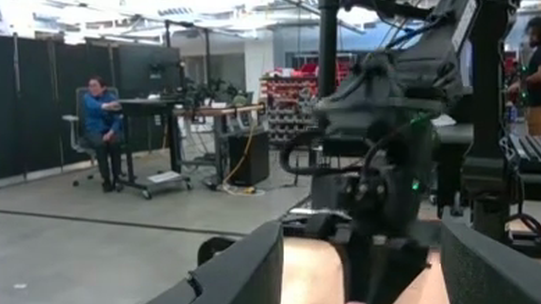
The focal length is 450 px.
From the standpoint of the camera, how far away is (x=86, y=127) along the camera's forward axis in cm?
450.6

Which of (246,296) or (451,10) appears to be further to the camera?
(451,10)

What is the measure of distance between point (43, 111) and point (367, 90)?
5.083 meters

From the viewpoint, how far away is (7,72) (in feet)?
15.155

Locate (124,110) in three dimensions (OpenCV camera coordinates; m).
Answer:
(-1.356, -0.389, 4.427)

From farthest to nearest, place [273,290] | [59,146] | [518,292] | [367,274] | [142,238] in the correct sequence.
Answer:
[59,146], [142,238], [367,274], [273,290], [518,292]

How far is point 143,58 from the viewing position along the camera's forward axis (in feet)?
16.893

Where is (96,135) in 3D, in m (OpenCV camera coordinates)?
(-1.625, -0.154, 4.468)

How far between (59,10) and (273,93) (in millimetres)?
2784

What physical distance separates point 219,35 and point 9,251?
11.367ft

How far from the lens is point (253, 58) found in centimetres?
567.1

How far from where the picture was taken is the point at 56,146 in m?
4.978

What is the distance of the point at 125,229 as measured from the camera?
3.406 meters

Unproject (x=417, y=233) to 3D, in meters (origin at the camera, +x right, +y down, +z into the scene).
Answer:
(0.131, 0.073, 0.385)

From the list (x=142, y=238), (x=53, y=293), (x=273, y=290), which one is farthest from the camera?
(x=142, y=238)

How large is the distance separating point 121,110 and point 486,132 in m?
4.175

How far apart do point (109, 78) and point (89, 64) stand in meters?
0.238

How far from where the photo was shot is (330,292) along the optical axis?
0.608m

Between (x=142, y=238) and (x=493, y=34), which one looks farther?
(x=142, y=238)

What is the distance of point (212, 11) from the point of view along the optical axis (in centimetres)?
566.7

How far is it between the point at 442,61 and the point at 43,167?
5.142 meters

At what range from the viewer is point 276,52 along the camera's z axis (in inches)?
221.79

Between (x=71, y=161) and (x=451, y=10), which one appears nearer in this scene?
(x=451, y=10)
